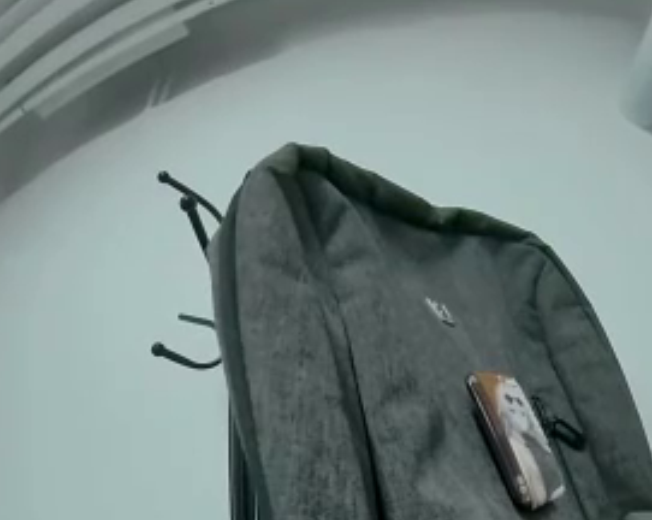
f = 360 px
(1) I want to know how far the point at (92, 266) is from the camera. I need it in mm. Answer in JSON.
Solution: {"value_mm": 1173}
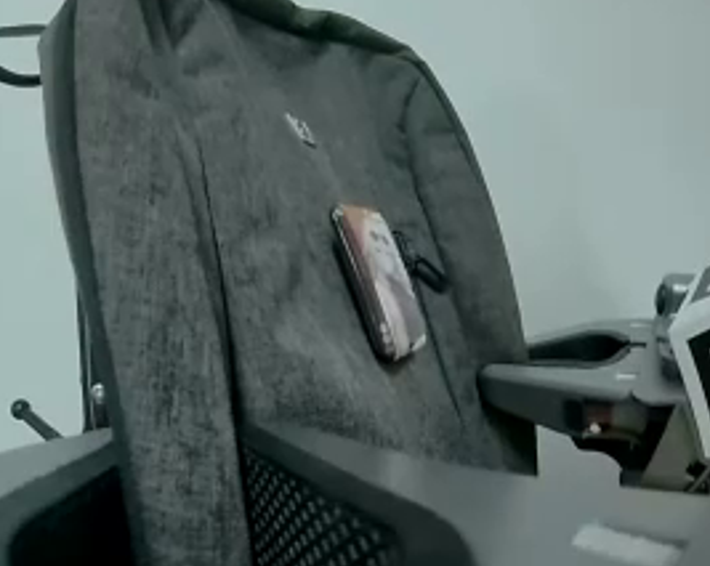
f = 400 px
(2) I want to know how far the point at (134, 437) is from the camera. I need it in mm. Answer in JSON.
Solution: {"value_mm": 81}
